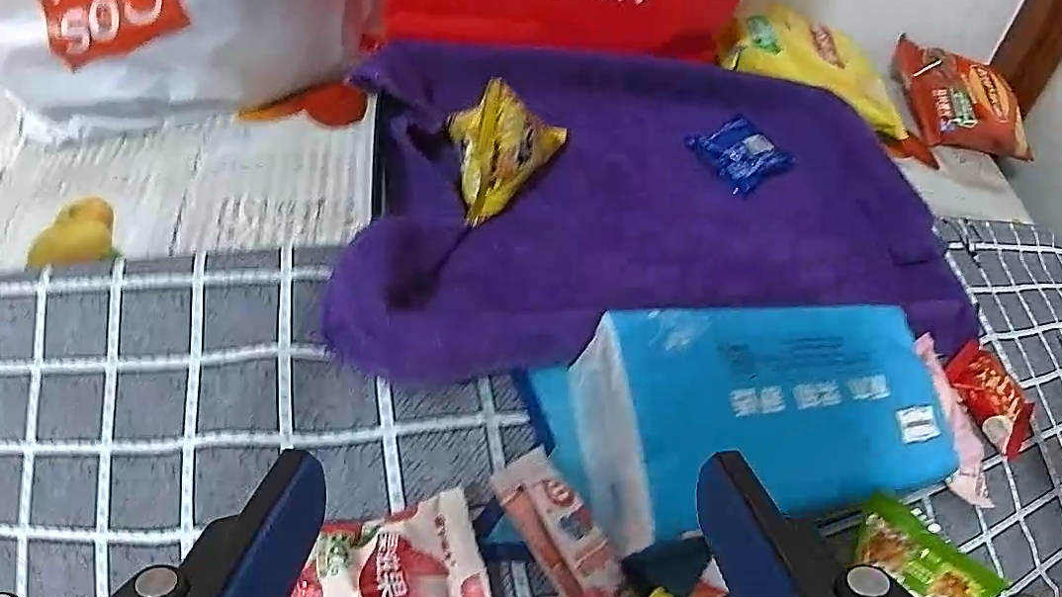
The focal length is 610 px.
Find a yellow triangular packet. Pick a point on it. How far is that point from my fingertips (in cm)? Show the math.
Where the fingertips would meet: pixel (509, 459), depth ≈ 13.1 cm
Yellow triangular packet: pixel (496, 147), depth ≈ 28.7 cm
Ahead = object depth - fingertip depth = 28.7 - 13.1 = 15.6 cm
Right of the fingertips ≈ -0.6 cm
Down from the fingertips ≈ -10.8 cm
Total distance = sqrt(ahead^2 + right^2 + down^2) = sqrt(15.6^2 + (-0.6)^2 + (-10.8)^2) = 19.0 cm
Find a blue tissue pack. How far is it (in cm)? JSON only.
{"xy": [750, 404], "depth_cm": 20.2}
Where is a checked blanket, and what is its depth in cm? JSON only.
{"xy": [126, 385], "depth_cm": 22.6}
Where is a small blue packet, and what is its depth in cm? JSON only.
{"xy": [739, 154], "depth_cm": 35.3}
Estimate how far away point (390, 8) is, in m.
0.335
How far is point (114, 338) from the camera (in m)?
0.234
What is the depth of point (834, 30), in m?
0.448
